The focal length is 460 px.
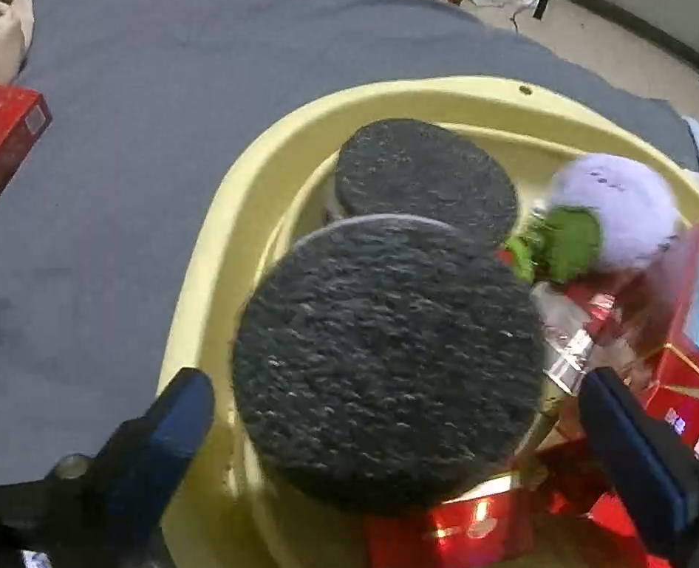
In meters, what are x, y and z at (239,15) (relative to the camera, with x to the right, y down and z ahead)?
(-0.072, -0.162, 0.238)

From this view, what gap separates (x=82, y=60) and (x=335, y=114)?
16.2cm

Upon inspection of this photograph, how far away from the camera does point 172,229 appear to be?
6.86 inches

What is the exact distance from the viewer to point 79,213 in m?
0.173

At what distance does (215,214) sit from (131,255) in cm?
4.6

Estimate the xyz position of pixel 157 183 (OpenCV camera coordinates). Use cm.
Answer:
(-8.4, -4.2, 18.2)

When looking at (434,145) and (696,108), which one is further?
(696,108)

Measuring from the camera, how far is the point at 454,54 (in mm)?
251

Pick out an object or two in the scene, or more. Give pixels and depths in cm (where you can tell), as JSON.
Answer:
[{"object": "black round sponge", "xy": [423, 179], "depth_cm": 13.8}, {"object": "purple plush", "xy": [612, 209]}, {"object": "yellow basin", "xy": [222, 232], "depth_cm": 14.9}, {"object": "grey sheet", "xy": [177, 54], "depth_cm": 21.6}]

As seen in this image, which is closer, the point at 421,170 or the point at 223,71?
the point at 421,170

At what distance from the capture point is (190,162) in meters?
0.188

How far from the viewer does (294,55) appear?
0.226 metres

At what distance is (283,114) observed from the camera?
206 millimetres

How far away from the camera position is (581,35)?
49.77 inches

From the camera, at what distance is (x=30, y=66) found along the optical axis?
20.4cm

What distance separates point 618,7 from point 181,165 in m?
1.952

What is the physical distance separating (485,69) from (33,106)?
0.260 metres
